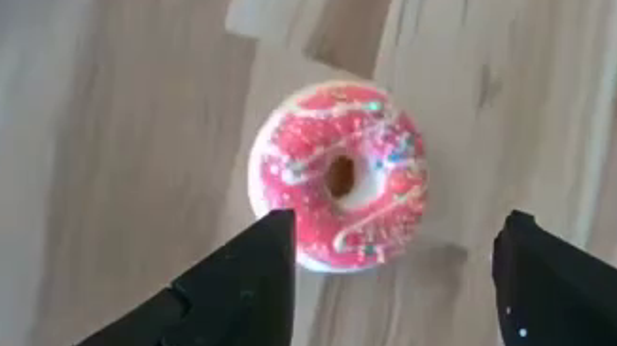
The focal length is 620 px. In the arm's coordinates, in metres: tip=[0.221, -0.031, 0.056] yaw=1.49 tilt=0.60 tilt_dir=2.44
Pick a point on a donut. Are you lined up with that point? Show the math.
Donut: at (337, 176)
Spot straight below the gripper: (331, 238)
Error right in the image ~ 0.002 m
Error up in the image ~ 0.015 m
Image right, in the arm's axes = (cos(yaw), sin(yaw)) = (cos(1.49), sin(1.49)) = (0.081, 0.997)
Image up, in the arm's axes = (-sin(yaw), cos(yaw)) = (-0.997, 0.081)
Move = error right * image right + error up * image up = 0.002 * (0.081, 0.997) + 0.015 * (-0.997, 0.081) = (-0.015, 0.003) m
Goal = tip + move = (0.221, -0.031) + (-0.015, 0.003) = (0.206, -0.028) m
Distance to move = sqrt((-0.015)**2 + 0.003**2) = 0.015 m
Lined up (within 0.02 m)? 0.015 < 0.02, so yes
